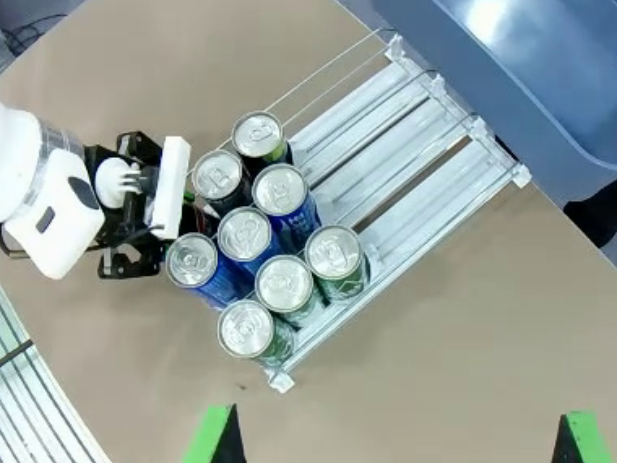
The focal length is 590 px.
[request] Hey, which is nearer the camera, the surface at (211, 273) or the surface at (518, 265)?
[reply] The surface at (211, 273)
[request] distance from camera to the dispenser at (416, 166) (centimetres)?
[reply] Approx. 67.2 centimeters
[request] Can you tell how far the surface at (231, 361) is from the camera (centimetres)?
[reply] Approx. 64.7 centimeters
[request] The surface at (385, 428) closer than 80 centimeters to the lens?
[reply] Yes
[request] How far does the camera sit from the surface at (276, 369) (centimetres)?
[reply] Approx. 61.4 centimeters
